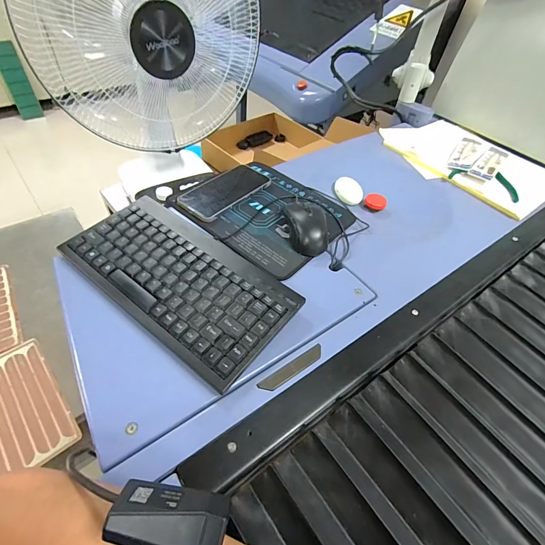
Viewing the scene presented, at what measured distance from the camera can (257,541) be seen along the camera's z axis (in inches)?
10.19

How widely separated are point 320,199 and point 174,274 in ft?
0.984

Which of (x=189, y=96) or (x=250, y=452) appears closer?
(x=250, y=452)

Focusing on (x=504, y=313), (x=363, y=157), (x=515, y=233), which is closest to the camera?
(x=504, y=313)

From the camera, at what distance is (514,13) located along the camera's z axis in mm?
692

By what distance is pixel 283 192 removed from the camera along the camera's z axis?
562 millimetres

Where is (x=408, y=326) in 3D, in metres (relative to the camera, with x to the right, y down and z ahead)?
(0.170, 0.069, 0.403)

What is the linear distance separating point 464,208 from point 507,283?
6.87 inches

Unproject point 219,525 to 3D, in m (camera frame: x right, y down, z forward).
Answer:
(-0.031, 0.147, 0.179)

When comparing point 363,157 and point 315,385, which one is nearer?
point 315,385

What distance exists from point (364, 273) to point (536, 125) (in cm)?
62.9

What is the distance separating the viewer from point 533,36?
0.689m

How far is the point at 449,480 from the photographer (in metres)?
0.303

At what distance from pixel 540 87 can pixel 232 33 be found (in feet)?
2.247

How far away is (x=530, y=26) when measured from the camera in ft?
2.250

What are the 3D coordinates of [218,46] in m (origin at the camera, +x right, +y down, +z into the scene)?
(-0.128, -0.527, 0.755)

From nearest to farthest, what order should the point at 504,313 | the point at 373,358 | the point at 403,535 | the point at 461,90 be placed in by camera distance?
the point at 403,535
the point at 373,358
the point at 504,313
the point at 461,90

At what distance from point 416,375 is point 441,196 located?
39.4 centimetres

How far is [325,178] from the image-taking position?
0.627m

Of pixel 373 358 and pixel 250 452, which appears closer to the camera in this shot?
pixel 250 452

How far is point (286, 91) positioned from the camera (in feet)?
4.655

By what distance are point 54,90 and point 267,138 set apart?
2.626 feet

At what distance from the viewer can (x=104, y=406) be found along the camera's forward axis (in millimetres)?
300
